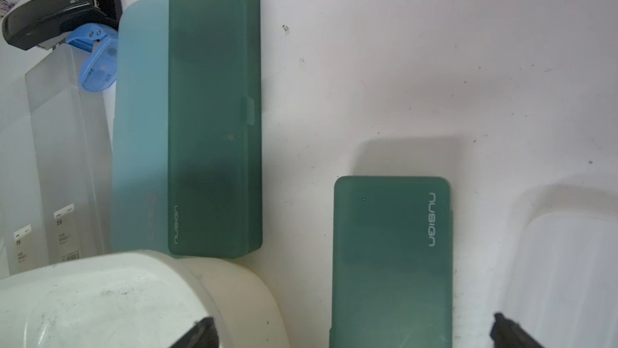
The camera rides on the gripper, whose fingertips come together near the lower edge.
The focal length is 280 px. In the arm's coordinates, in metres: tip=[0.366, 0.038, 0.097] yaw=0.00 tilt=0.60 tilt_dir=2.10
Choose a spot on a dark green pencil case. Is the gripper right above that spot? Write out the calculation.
Dark green pencil case: pixel (391, 293)
Where the gripper would land: (388, 275)
Gap right in the image ≈ 0.002 m
Gap up in the image ≈ -0.010 m
Image right, in the arm's axes = (cos(yaw), sin(yaw)) = (cos(0.00), sin(0.00)) = (1.000, 0.000)
Image up, in the arm's axes = (-sin(yaw), cos(yaw)) = (0.000, 1.000)
Move = gap right × image right + gap up × image up = 0.002 × (1.000, 0.000) + (-0.010) × (0.000, 1.000) = (0.002, -0.010) m
Goal = tip + move = (0.366, 0.038) + (0.002, -0.010) = (0.368, 0.028) m
Distance to move = √(0.002² + (-0.010)²) = 0.010 m
Lined up (within 0.02 m)? 0.010 < 0.02, so yes
